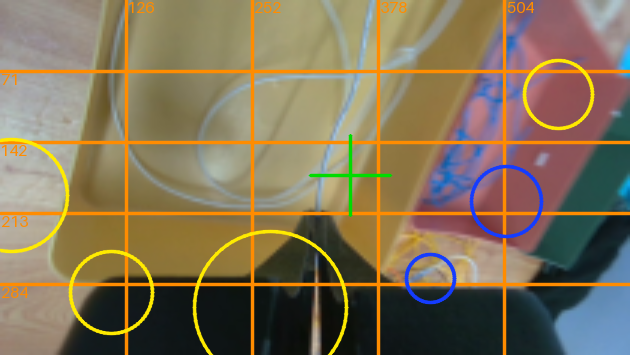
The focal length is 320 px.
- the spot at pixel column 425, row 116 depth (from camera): 20.9 cm.
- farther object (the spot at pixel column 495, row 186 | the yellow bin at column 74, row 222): The spot at pixel column 495, row 186.
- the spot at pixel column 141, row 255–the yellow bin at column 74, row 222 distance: 3.3 cm.
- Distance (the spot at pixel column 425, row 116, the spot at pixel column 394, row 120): 2.7 cm.
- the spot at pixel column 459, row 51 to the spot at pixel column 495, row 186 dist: 21.2 cm.
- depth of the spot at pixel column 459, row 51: 19.6 cm.
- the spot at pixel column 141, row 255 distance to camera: 14.9 cm.
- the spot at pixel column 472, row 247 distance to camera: 39.9 cm.
